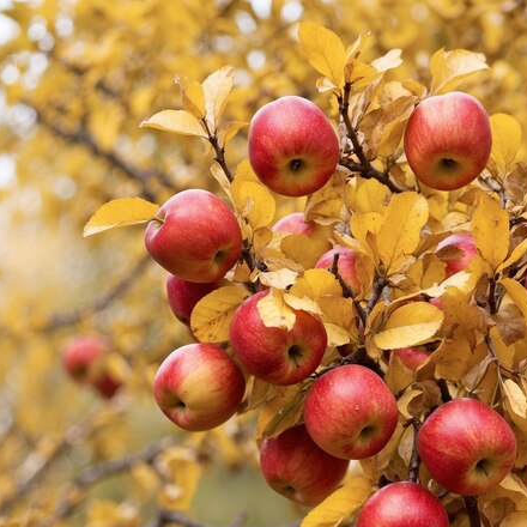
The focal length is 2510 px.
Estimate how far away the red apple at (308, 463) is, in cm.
192.7
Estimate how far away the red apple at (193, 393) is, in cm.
191.1
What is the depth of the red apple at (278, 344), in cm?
186.0
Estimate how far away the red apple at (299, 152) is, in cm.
191.3
